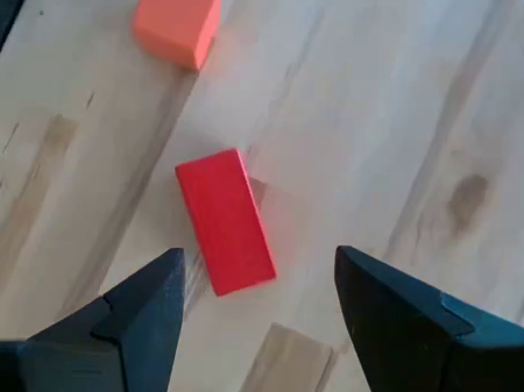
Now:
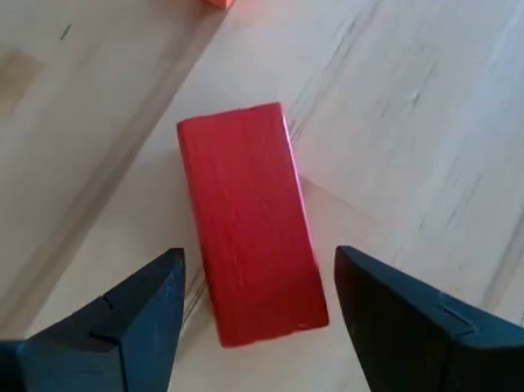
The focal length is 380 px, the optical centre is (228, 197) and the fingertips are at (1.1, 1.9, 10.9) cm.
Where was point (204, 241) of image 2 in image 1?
[199, 238]
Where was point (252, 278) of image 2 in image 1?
[228, 256]
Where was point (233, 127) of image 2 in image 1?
[210, 168]
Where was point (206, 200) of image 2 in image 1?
[198, 214]
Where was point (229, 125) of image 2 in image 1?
[207, 166]
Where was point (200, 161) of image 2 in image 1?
[192, 191]
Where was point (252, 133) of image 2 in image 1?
[221, 172]
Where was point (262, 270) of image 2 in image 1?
[234, 250]
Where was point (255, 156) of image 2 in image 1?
[225, 184]
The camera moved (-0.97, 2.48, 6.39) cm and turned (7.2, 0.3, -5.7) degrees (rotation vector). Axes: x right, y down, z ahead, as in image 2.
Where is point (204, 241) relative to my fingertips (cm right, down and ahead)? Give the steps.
In image 1: (199, 238)
Lens distortion: small
With the camera's turn undone = (199, 238) rotated by (-7.2, -0.3, 5.7) degrees = (190, 284)
Disparity in y = 284 - 241 = 43 px
Pixels from centre = 284 - 197 = 87 px
Depth = (focal length * move down - pixels from centre * move ahead) / disparity = (380 * 2.48 - 87 * 6.39) / 43 = (942.4 - 555.93) / 43 = 386.47 / 43 = 9.0 cm
Right of the camera = (x - centre x) * depth / focal length = (204 - 228) * 9.0 / 380 = -0.6 cm
Down from the camera = (y - centre y) * depth / focal length = (241 - 197) * 9.0 / 380 = 1.0 cm
Offset = (right, down, depth) - fingertips = (-0.6, 1.0, 9.0) - (1.1, 1.9, 10.9) = (-1.7, -0.9, -1.9) cm
Between the fingers? maybe
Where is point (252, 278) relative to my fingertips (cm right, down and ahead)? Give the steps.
In image 1: (228, 256)
Lens distortion: small
With the camera's turn undone = (228, 256) rotated by (-7.2, -0.3, 5.7) degrees = (218, 306)
Disparity in x = 218 - 252 = -34 px
Pixels from centre = 218 - 228 = -10 px
Depth = (focal length * move right - pixels from centre * move ahead) / disparity = (380 * (-0.97) - (-10) * 6.39) / (-34) = (-368.6 - (-63.9)) / (-34) = -304.7 / (-34) = 9.0 cm
Right of the camera = (x - centre x) * depth / focal length = (252 - 228) * 9.0 / 380 = 0.6 cm
Down from the camera = (y - centre y) * depth / focal length = (278 - 197) * 9.0 / 380 = 1.9 cm
Offset = (right, down, depth) - fingertips = (0.6, 1.9, 9.0) - (1.1, 1.9, 10.9) = (-0.5, 0.0, -1.9) cm
Between the fingers? yes
